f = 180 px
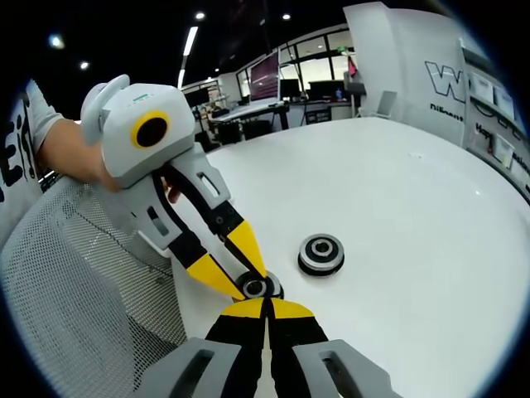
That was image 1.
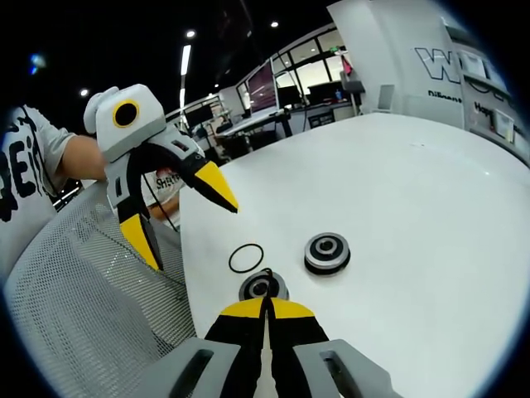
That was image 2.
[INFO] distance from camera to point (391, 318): 91 mm.
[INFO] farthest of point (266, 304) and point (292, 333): Point (266, 304).
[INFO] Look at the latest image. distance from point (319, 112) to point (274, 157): 1852 mm.
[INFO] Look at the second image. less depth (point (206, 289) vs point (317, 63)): Point (206, 289).
